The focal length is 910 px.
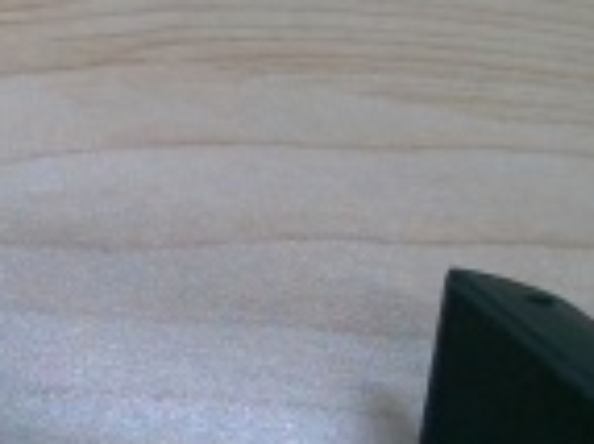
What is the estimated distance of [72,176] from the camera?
12.4cm

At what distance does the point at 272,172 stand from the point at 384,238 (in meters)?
0.018

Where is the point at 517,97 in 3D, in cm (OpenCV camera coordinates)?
(3.2, -1.8, 14.8)

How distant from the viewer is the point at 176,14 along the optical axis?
0.474ft

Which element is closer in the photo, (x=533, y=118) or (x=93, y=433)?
(x=93, y=433)

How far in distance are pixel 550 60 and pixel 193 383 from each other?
0.263 feet

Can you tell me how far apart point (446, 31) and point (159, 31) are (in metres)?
0.045

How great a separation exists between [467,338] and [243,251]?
0.041 metres

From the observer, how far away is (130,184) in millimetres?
125

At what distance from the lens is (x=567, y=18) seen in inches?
6.29

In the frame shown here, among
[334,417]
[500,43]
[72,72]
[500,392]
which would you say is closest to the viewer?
[500,392]

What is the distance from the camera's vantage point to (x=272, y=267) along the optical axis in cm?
12.2

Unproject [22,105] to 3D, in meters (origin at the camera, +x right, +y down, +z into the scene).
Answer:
(-0.040, -0.017, 0.129)

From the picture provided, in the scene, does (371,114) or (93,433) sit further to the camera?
(371,114)

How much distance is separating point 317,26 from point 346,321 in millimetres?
52

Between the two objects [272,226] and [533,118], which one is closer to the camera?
[272,226]

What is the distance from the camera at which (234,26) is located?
145 mm

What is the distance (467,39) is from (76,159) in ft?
0.215

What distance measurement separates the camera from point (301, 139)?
0.135m

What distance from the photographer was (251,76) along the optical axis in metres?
0.140

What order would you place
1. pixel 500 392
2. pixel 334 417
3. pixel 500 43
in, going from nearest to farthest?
pixel 500 392
pixel 334 417
pixel 500 43

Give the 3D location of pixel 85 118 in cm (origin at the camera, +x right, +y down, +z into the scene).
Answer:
(-3.1, -1.5, 13.0)

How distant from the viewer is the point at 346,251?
12.6 cm
